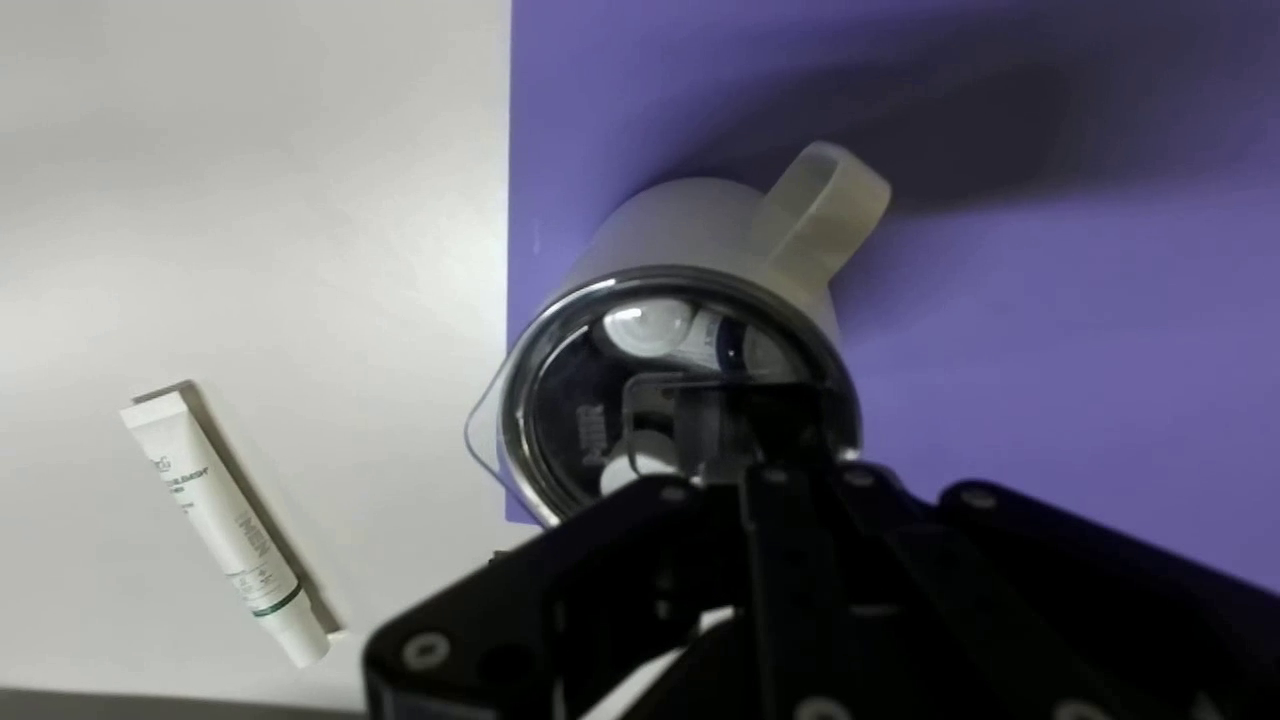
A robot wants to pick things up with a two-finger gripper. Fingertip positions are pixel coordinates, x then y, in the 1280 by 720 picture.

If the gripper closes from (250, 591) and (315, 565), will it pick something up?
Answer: Yes

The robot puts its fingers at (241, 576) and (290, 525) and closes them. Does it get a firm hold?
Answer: Yes

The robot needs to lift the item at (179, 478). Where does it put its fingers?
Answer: [[196, 546], [316, 533]]

